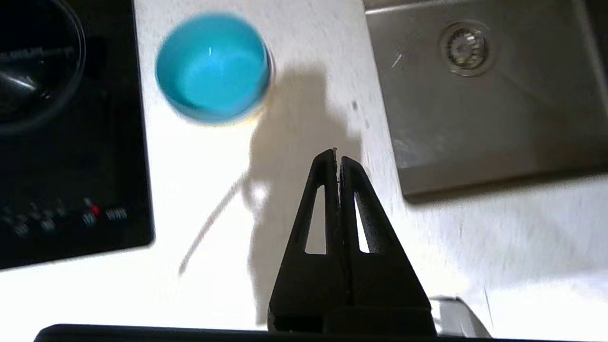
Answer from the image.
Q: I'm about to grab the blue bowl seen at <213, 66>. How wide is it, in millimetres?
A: About 117 millimetres.
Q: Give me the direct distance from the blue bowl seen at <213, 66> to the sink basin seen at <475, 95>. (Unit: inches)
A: About 12.2 inches.
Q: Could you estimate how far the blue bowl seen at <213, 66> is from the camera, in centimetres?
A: About 34.8 centimetres.
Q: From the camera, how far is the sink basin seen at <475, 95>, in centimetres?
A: About 37.1 centimetres.
